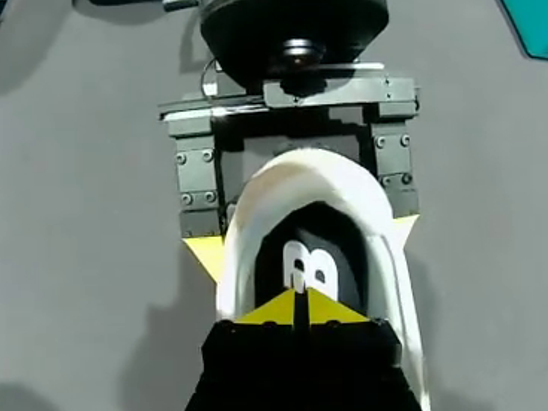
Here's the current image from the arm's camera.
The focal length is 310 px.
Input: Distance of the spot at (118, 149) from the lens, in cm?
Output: 21.3 centimetres
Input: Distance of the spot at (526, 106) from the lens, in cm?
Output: 21.4 centimetres
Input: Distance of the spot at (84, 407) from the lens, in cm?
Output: 18.8 centimetres
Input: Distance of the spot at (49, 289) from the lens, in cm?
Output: 20.0 centimetres
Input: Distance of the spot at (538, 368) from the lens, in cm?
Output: 18.4 centimetres
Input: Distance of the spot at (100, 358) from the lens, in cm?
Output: 19.4 centimetres
